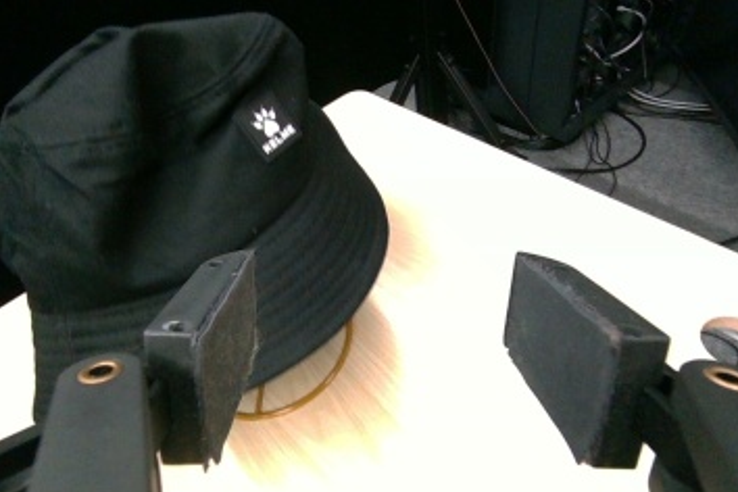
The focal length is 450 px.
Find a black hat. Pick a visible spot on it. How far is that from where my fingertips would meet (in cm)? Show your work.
Where the fingertips would meet: at (372, 282), depth ~ 11.2 cm
Black hat: at (167, 161), depth ~ 23.2 cm
Ahead = object depth - fingertip depth = 23.2 - 11.2 = 12.0 cm
Right of the fingertips ~ -9.5 cm
Down from the fingertips ~ -5.3 cm
Total distance = sqrt(ahead**2 + right**2 + down**2) = sqrt(12.0**2 + (-9.5)**2 + (-5.3)**2) = 16.2 cm
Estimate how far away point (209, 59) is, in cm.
24.1
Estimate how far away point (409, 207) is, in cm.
49.0
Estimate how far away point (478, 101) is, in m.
1.59
